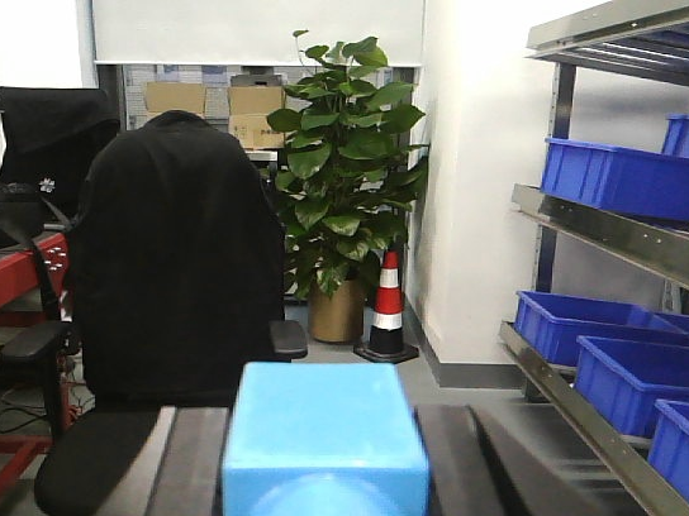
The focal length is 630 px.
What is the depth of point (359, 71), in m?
2.91
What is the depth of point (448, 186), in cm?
261.4
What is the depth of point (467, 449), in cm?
9.4
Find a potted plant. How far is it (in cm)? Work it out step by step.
Pixel: (338, 152)
Opposite edges: (338, 42), (364, 305)
Size in pixels = sqrt((364 - 338)^2 + (305 - 42)^2) = 264 px
Actual size ≈ 127.1 cm
Distance from the camera = focal length * actual size / size in pixels = 630 * 127.1 / 264 = 303.3 cm
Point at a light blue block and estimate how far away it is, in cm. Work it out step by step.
Pixel: (326, 505)
Opposite edges: (222, 485), (429, 485)
Size in pixels = 429 - 222 = 207 px
Actual size ≈ 2.8 cm
Distance from the camera = focal length * actual size / size in pixels = 630 * 2.8 / 207 = 8.5 cm
